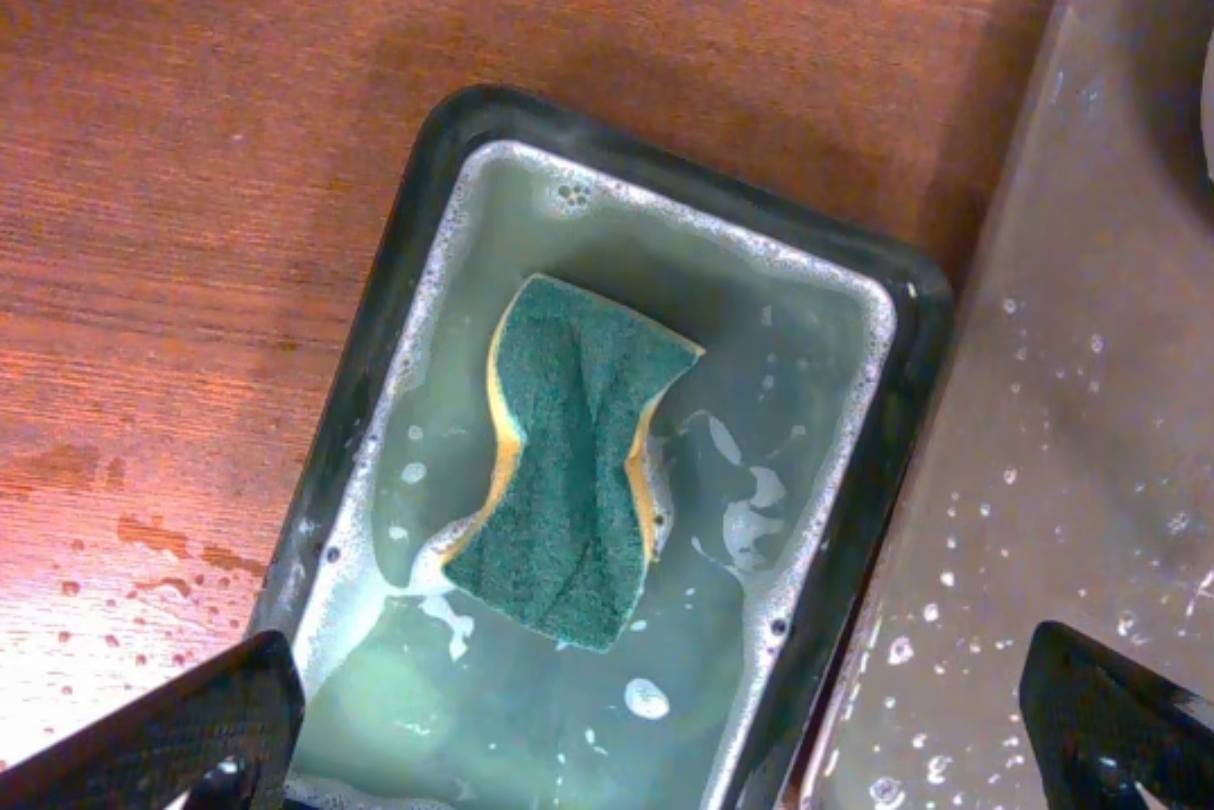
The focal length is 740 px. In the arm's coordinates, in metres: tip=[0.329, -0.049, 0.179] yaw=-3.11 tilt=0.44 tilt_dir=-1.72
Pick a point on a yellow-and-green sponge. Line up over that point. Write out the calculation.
Yellow-and-green sponge: pixel (577, 455)
Spot straight below the gripper: (631, 497)
Error right in the image ≈ -0.019 m
Error up in the image ≈ 0.015 m
Image right, in the arm's axes = (cos(yaw), sin(yaw)) = (cos(-3.11), sin(-3.11)) = (-1.000, -0.032)
Image up, in the arm's axes = (-sin(yaw), cos(yaw)) = (0.032, -1.000)
Move = error right × image right + error up × image up = -0.019 × (-1.000, -0.032) + 0.015 × (0.032, -1.000) = (0.019, -0.014) m
Target = tip + move = (0.329, -0.049) + (0.019, -0.014) = (0.348, -0.063) m
Length of the move = √(0.019² + (-0.014)²) = 0.024 m
Lined up to begin with (within 0.02 m)? 0.024 ≥ 0.02, so no
